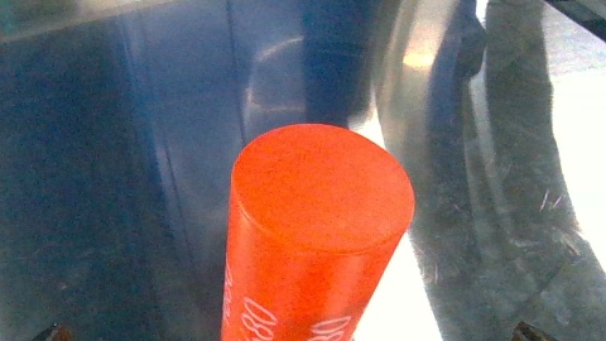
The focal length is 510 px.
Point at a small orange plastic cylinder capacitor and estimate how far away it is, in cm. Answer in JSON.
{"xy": [317, 257], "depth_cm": 12.3}
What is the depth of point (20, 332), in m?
0.20
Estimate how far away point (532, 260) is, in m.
0.24
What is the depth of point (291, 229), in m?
0.12
